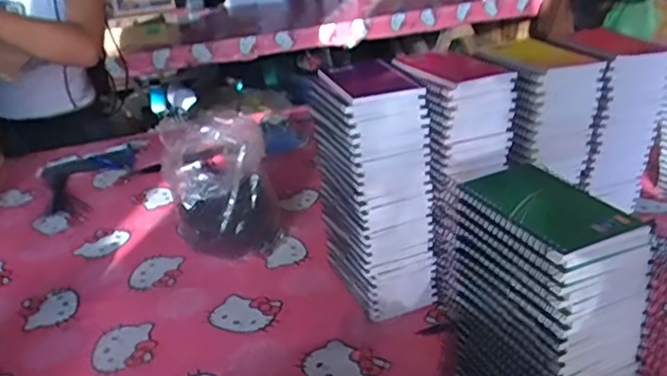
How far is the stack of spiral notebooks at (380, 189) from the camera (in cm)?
70.8
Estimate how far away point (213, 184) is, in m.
0.77
